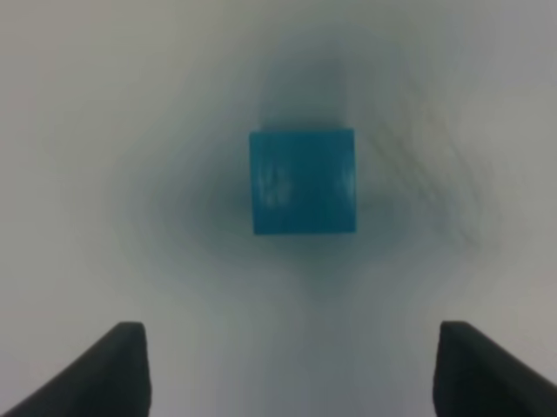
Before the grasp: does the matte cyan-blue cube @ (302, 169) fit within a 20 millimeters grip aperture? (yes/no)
no
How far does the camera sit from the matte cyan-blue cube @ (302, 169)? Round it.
approximately 21 centimeters
